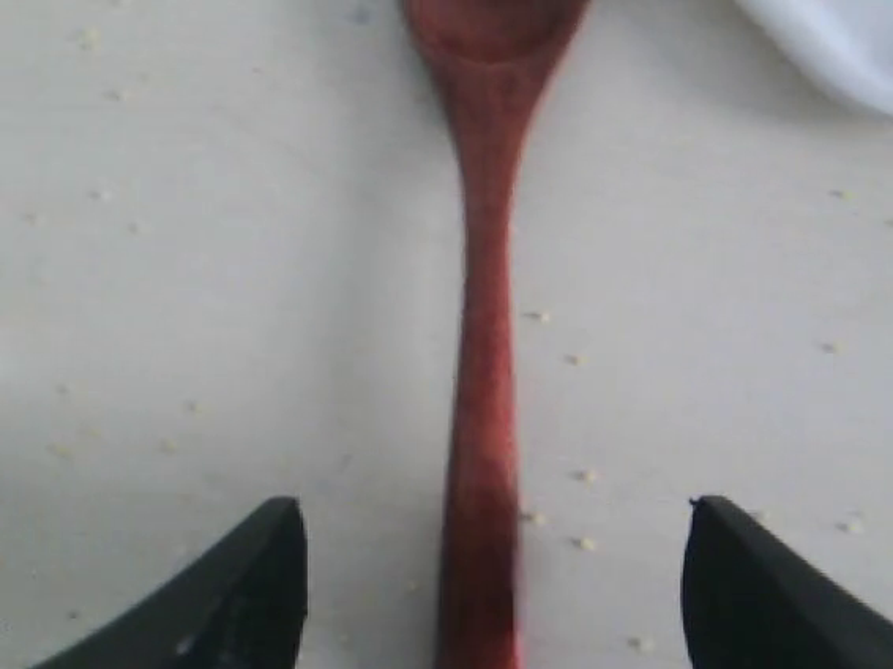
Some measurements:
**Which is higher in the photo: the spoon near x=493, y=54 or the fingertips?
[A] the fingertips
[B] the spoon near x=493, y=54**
[B] the spoon near x=493, y=54

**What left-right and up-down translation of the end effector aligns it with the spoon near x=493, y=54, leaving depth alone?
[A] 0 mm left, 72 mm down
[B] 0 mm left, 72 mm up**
[B] 0 mm left, 72 mm up

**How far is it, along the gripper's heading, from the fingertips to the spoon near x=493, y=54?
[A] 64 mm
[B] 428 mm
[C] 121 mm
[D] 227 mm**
[A] 64 mm

